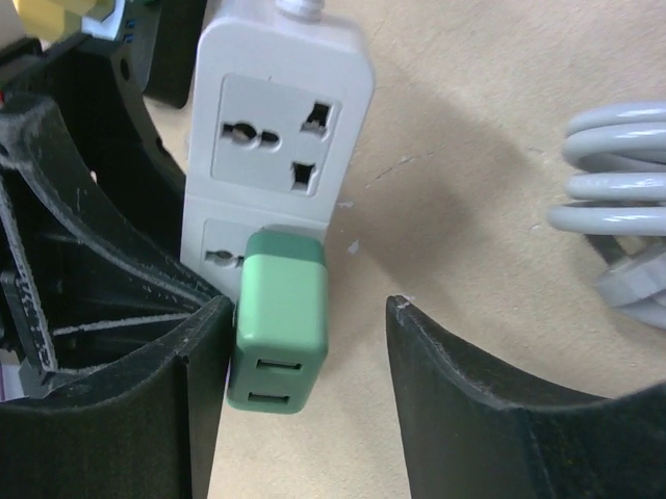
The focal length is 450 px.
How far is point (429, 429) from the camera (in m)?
0.10
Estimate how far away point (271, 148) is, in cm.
13.1
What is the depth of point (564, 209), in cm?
12.8
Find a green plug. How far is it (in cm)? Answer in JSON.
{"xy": [279, 356], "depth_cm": 12.3}
